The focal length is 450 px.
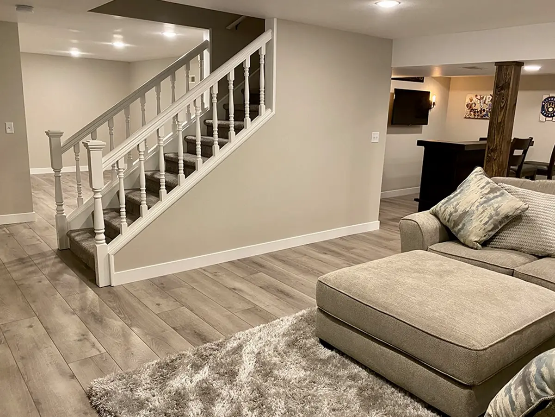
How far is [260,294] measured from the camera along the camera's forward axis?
3.38 metres

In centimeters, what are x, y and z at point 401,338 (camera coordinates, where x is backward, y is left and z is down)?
(-207, -57, 59)

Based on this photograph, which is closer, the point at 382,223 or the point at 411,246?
the point at 411,246

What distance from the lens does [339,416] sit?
2029 millimetres

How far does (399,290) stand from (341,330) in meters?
0.40

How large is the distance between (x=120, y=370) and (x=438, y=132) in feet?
23.6

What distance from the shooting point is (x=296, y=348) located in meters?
2.58

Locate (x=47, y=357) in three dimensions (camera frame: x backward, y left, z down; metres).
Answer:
(-2.49, 1.26, 0.82)

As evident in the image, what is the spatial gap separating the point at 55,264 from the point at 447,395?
3291 mm

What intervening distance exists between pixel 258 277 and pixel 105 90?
698cm

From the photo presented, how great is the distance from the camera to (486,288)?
88.8 inches

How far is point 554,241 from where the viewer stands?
2777 millimetres

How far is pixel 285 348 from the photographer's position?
8.46 feet

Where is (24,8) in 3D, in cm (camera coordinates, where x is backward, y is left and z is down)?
(-397, 222, -175)

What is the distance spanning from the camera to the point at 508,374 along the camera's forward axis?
6.68 ft

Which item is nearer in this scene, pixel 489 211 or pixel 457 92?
pixel 489 211

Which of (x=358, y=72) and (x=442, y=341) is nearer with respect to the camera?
(x=442, y=341)

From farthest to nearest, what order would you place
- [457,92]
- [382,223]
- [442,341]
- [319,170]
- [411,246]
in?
[457,92]
[382,223]
[319,170]
[411,246]
[442,341]

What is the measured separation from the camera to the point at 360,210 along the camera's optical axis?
203 inches

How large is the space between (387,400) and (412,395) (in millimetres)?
140

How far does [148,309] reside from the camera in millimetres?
3102

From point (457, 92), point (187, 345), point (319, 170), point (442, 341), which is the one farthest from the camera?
point (457, 92)

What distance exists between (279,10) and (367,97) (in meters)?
1.61
